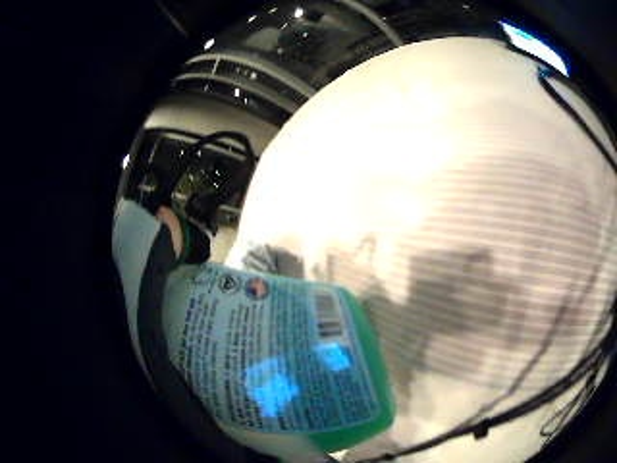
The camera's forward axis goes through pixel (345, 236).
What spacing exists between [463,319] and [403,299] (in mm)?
38

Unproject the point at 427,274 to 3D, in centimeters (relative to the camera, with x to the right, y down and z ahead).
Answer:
(4.8, 2.3, 7.7)

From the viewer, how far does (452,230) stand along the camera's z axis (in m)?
0.071

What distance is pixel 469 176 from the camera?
64 millimetres

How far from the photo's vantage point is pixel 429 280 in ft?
0.249

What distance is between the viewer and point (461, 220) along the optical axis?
0.067m

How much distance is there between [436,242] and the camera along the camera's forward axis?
76mm

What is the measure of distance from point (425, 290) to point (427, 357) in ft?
0.144

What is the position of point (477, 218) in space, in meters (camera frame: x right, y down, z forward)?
(0.072, -0.010, 0.061)

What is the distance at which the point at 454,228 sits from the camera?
7.0 cm

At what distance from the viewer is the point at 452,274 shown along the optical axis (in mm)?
66

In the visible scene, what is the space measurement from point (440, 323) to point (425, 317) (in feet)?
0.033

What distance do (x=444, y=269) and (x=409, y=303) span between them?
0.099ft

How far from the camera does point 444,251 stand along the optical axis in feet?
0.238

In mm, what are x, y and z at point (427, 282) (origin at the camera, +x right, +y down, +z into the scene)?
(48, 27, 76)

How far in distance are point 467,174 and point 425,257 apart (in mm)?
58

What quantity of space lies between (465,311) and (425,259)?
0.126 ft

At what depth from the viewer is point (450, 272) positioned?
0.068m
